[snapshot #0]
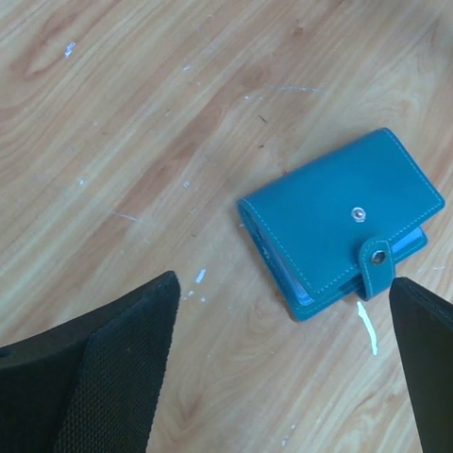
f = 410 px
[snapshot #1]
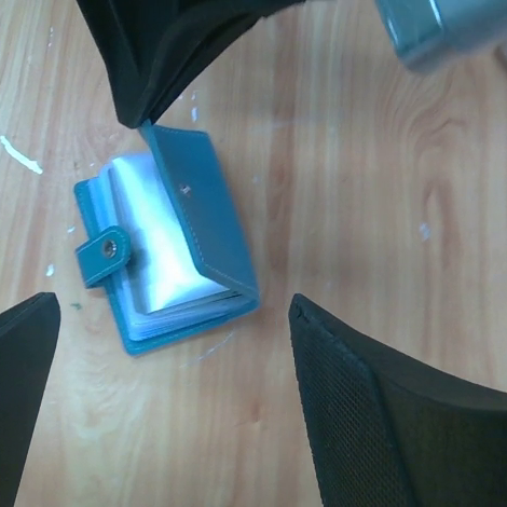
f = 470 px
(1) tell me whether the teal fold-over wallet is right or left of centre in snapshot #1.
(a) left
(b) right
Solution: a
